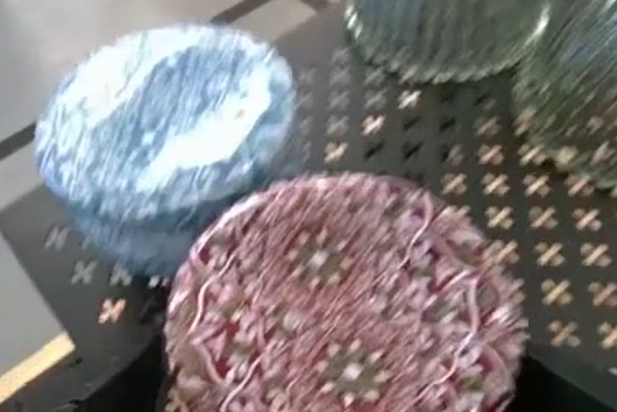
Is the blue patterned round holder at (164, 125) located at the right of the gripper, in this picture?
no

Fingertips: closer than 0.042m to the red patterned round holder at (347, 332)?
yes

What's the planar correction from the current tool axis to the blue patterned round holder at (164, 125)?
left: 0.035m; up: 0.048m

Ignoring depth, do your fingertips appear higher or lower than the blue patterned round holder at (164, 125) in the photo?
lower

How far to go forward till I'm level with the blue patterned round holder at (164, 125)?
0.018m

